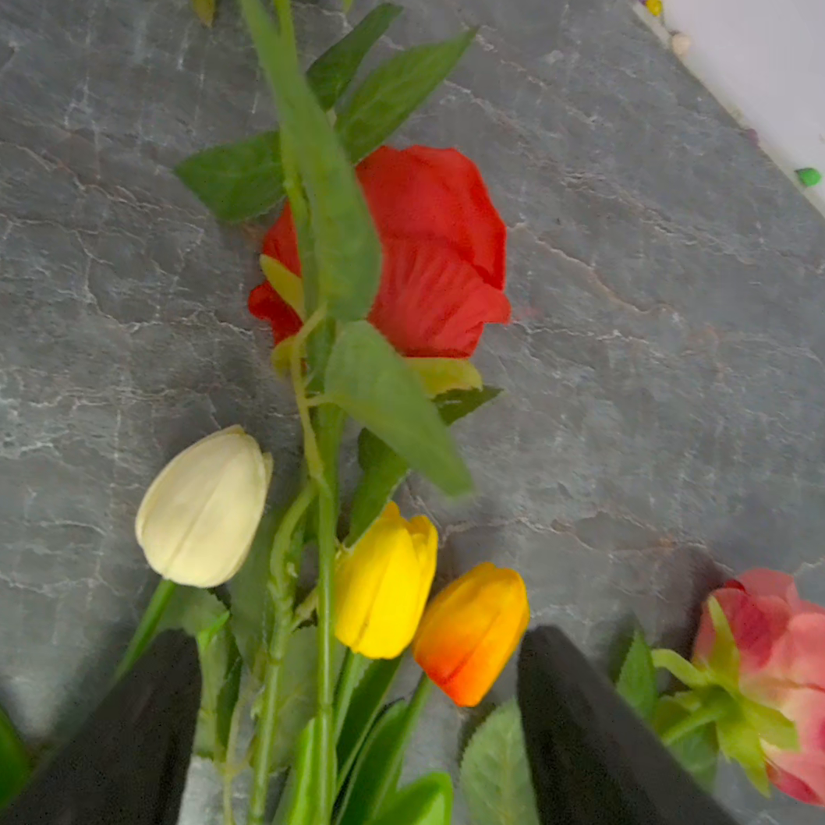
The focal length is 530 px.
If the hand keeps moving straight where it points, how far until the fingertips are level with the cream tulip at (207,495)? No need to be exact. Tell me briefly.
2 in forward.
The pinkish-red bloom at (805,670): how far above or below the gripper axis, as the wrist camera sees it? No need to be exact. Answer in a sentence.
Shift 5 in down to line up.
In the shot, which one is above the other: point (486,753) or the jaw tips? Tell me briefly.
The jaw tips appear above point (486,753) in the shot.
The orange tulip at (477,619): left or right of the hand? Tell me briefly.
Hmm, right.
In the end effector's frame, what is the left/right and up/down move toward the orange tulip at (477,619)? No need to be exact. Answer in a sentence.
It's 2 in right and 3 in down.
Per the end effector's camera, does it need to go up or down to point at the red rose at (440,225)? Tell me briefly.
Up.
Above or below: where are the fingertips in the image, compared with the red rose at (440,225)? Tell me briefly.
In the image, the fingertips are below the red rose at (440,225).
